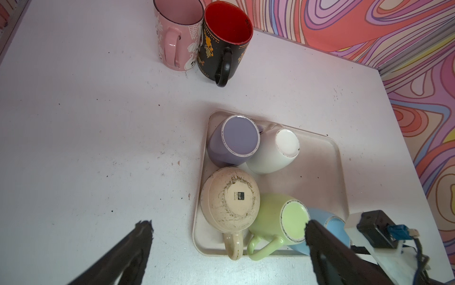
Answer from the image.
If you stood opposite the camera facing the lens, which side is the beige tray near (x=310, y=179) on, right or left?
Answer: left
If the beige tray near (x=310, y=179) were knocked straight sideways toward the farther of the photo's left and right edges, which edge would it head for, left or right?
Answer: left
